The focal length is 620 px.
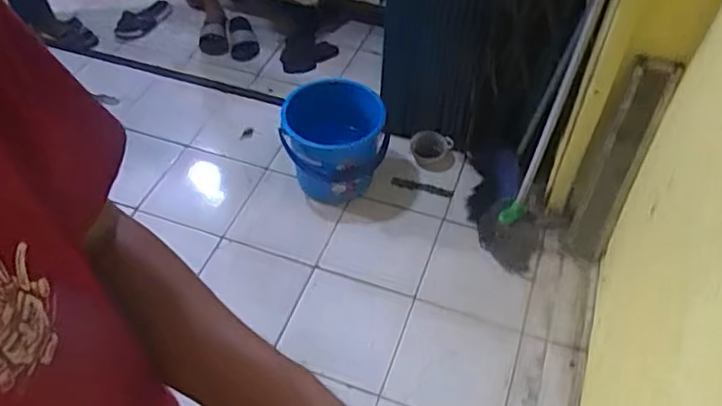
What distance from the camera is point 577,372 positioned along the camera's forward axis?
1521 millimetres

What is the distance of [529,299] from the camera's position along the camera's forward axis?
166.2 centimetres

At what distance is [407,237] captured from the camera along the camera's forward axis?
1.781 meters

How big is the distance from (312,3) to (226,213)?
32.33 inches

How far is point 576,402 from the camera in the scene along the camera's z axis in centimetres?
147.9

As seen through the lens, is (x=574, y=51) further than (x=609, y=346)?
Yes

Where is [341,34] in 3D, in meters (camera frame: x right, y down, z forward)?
(-0.072, -0.617, 2.266)

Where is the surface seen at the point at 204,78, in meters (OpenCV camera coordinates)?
(-0.558, -0.443, 2.199)

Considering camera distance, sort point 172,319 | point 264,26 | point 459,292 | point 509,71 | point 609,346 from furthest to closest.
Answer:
point 264,26
point 509,71
point 459,292
point 609,346
point 172,319

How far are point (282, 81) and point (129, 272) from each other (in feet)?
6.039

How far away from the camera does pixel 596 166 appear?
5.507 feet

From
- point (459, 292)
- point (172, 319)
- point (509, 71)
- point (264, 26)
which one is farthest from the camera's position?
point (264, 26)

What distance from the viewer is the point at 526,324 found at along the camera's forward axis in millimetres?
1604

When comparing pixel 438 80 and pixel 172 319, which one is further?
pixel 438 80

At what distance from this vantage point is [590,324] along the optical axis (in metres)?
1.572

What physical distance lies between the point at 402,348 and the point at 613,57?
888mm

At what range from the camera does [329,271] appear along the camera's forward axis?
5.575 feet

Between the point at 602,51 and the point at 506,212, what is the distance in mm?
506

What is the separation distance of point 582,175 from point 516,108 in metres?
0.324

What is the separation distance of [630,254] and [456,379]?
570 mm

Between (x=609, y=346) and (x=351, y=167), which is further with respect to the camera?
(x=351, y=167)

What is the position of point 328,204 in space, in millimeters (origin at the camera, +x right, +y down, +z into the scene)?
(-96, 3, 1817)

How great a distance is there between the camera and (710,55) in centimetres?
135.9
